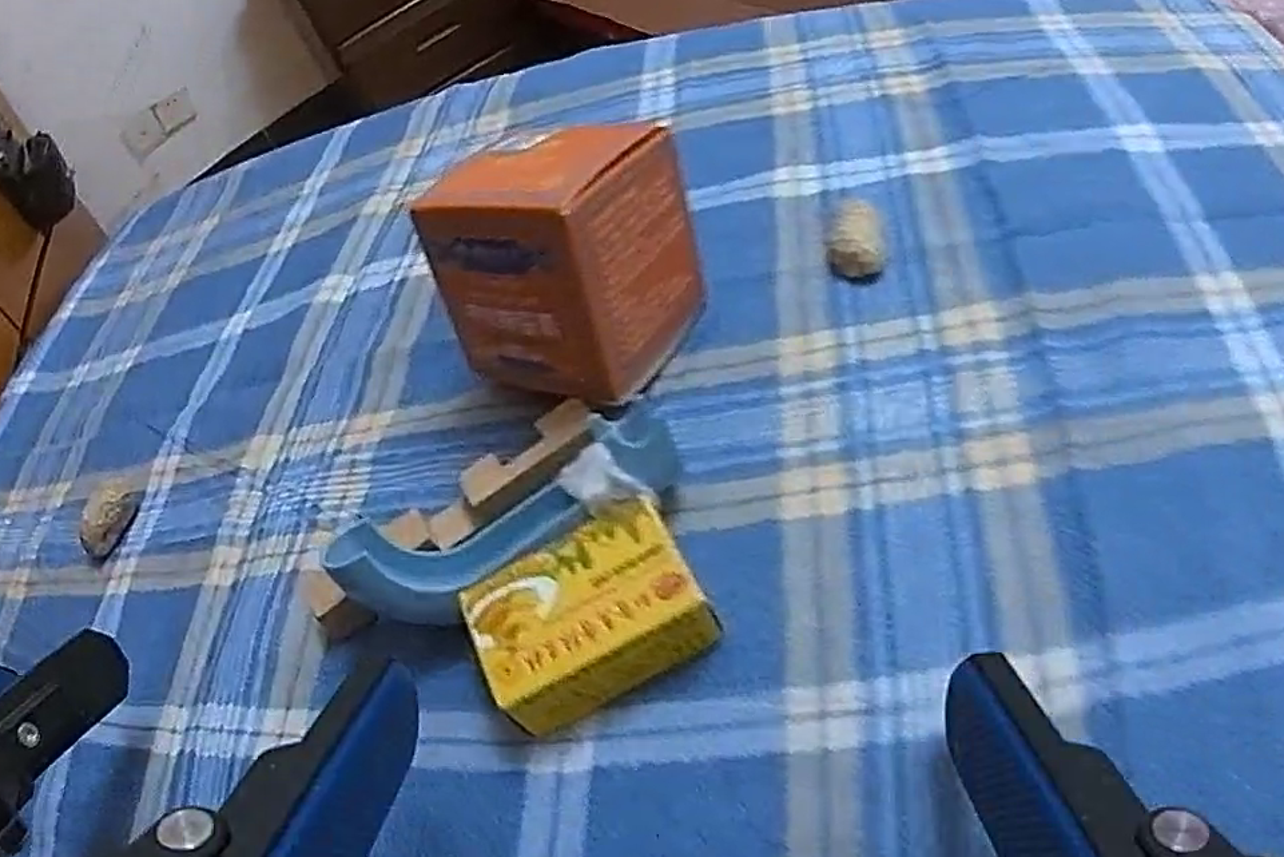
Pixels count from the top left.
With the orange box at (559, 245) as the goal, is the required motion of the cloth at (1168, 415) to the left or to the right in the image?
left
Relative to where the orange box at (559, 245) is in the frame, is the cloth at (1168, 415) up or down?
down
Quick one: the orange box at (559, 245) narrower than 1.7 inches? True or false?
False
